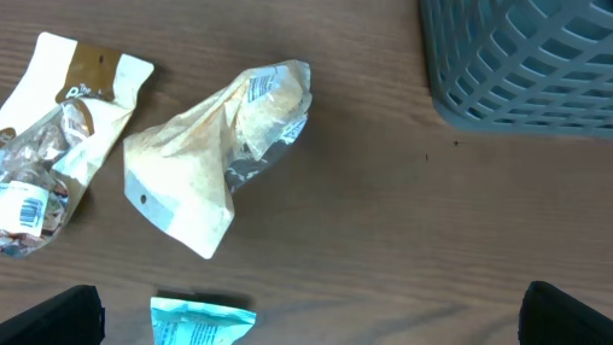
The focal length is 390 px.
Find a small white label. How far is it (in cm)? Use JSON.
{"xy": [15, 204], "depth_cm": 30.1}
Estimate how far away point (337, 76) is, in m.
0.423
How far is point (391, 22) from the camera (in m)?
0.453
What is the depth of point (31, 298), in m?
0.328
